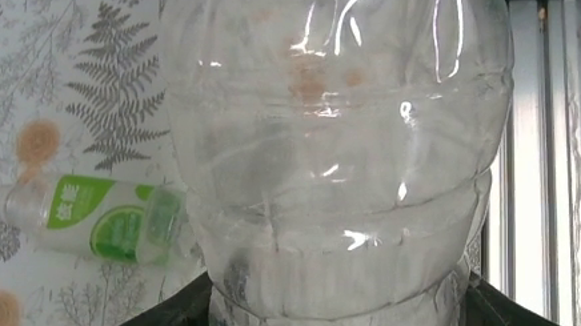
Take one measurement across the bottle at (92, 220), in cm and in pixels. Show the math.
Real size ≈ 5.5 cm
Edge pixels: (87, 255), (99, 179)
Size in the image = sqrt((99 - 87)^2 + (255 - 179)^2) = 77 px
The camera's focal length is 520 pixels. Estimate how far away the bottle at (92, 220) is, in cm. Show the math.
Distance = focal length * real size / size in the image = 520 * 5.5 / 77 = 37.1 cm
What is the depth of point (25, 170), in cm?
44.0
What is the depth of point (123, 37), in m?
0.455
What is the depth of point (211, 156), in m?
0.080
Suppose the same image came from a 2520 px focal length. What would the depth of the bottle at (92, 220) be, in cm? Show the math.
Distance = focal length * real size / size in the image = 2520 * 5.5 / 77 = 180.0 cm
